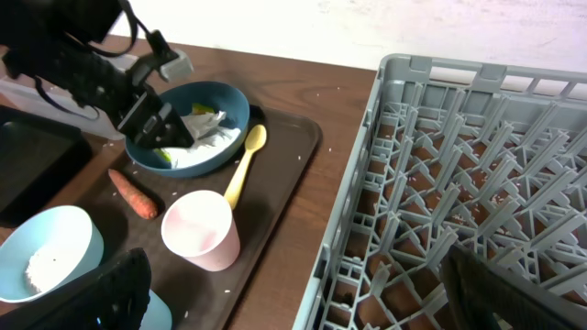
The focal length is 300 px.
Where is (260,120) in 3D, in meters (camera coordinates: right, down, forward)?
(-0.052, -0.075, 0.524)

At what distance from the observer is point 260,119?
525 mm

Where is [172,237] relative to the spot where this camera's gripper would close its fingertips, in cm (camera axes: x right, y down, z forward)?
(-12.4, 4.4, 21.8)

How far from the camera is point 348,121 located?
505 millimetres

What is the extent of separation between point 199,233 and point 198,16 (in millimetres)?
512

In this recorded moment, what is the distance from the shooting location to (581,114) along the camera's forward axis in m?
0.397

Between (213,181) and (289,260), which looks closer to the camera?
(289,260)

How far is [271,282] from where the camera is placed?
0.354 meters

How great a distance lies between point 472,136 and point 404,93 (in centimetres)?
12.1

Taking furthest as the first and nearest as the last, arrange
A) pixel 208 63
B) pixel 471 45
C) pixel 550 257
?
pixel 208 63, pixel 471 45, pixel 550 257

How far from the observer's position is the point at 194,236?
1.135 ft

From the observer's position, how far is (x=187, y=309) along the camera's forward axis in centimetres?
34.3

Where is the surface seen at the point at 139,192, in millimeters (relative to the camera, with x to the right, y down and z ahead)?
(-219, 42, 431)

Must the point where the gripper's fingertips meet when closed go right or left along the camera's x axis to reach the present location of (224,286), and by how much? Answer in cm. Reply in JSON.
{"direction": "left", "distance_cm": 7.9}

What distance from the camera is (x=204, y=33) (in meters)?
0.682

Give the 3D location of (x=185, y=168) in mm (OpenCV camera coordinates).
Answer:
(-146, 7, 414)

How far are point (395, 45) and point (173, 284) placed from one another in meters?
0.517

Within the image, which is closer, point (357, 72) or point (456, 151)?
point (456, 151)

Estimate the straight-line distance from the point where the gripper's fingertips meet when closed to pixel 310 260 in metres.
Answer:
0.284

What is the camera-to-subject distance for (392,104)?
0.489 meters

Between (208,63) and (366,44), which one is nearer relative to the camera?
(366,44)

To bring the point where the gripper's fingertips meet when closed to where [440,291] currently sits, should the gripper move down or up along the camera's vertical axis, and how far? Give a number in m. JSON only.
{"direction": "down", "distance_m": 0.097}

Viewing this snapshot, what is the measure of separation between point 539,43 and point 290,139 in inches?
15.92

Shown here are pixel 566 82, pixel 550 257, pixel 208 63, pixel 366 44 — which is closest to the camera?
pixel 550 257

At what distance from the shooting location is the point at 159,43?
39.3 cm

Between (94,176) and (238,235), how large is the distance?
0.982 ft

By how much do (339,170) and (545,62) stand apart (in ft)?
1.198
